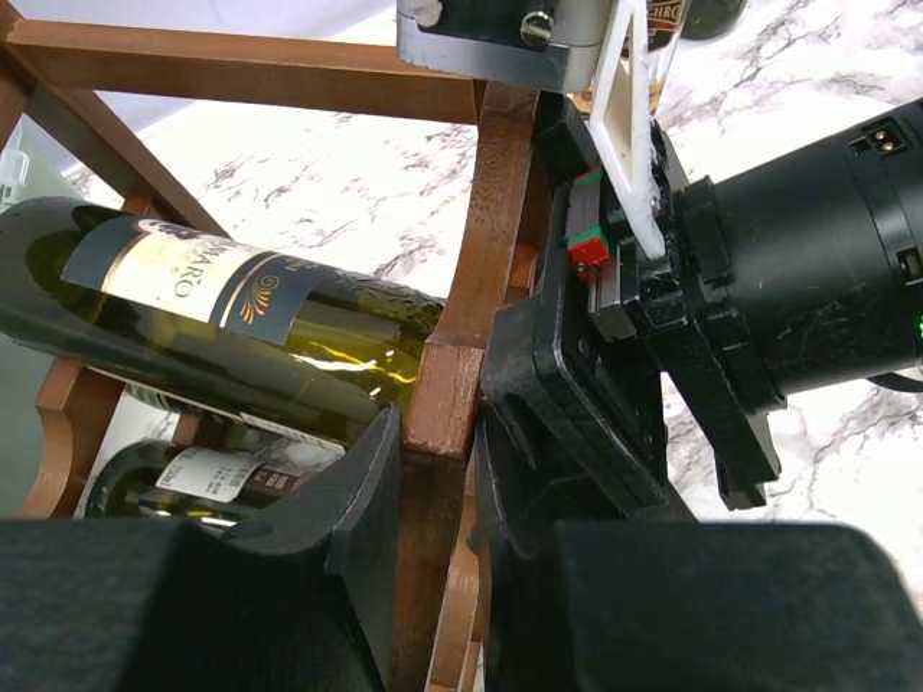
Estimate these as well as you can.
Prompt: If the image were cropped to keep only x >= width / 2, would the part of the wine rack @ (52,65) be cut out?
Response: yes

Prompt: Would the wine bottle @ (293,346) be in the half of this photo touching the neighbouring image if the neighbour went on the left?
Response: yes

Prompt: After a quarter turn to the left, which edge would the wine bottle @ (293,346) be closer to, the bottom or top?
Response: bottom

